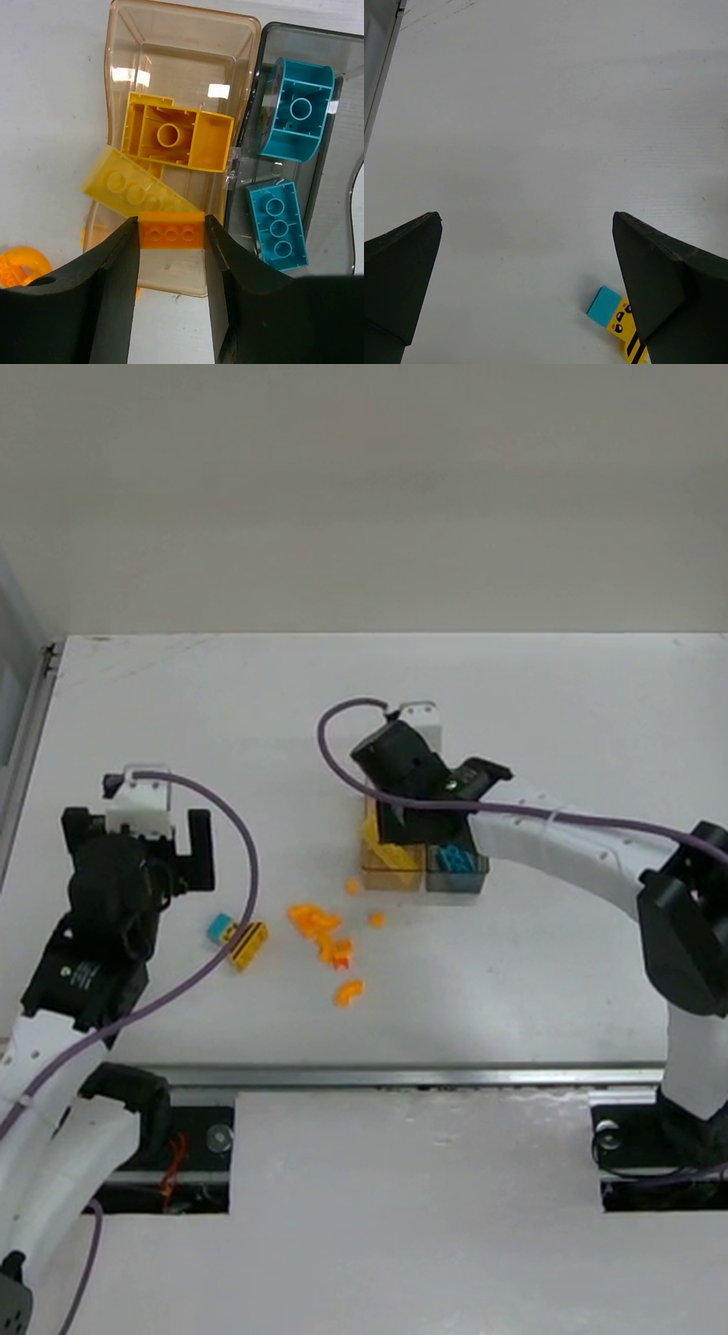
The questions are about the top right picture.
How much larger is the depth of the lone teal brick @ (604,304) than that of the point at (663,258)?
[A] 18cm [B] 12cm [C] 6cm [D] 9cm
A
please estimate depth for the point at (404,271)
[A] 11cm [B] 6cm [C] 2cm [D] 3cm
A
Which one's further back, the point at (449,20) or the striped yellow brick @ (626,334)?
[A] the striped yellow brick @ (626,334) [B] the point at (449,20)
B
